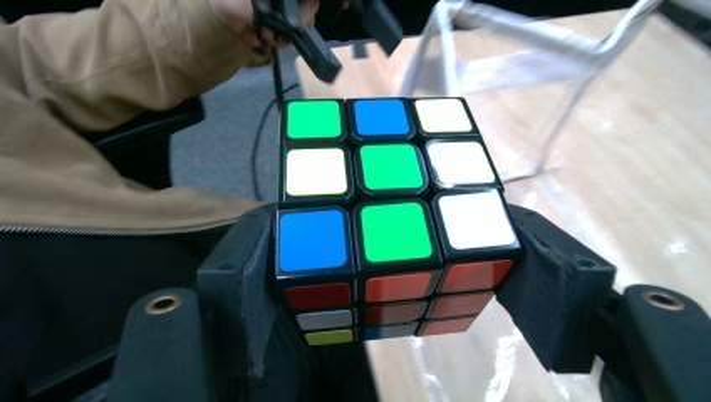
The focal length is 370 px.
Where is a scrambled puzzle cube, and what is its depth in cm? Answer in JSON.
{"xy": [398, 247], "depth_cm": 8.1}
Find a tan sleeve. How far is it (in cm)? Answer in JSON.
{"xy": [109, 62], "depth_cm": 35.0}
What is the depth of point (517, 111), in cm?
46.5
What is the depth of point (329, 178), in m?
0.09
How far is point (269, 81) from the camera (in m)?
1.48
